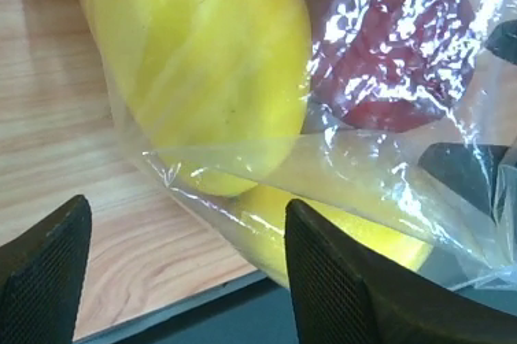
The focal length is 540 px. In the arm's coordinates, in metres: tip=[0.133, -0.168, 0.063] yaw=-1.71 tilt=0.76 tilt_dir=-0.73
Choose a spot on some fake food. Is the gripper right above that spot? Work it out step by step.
Fake food: pixel (195, 11)
Going straight down, the gripper lands at: (115, 159)
Error right in the picture ~ 0.008 m
Error up in the picture ~ 0.055 m
Picture right, in the arm's axes = (cos(yaw), sin(yaw)) = (cos(-1.71), sin(-1.71)) = (-0.139, -0.990)
Picture up, in the arm's axes = (-sin(yaw), cos(yaw)) = (0.990, -0.139)
Move = error right * picture right + error up * picture up = 0.008 * (-0.139, -0.990) + 0.055 * (0.990, -0.139) = (0.053, -0.016) m
Target = tip + move = (0.133, -0.168) + (0.053, -0.016) = (0.186, -0.184) m
Distance to move = sqrt(0.053**2 + (-0.016)**2) = 0.055 m
Lined up (within 0.02 m)? 0.055 >= 0.02, so no
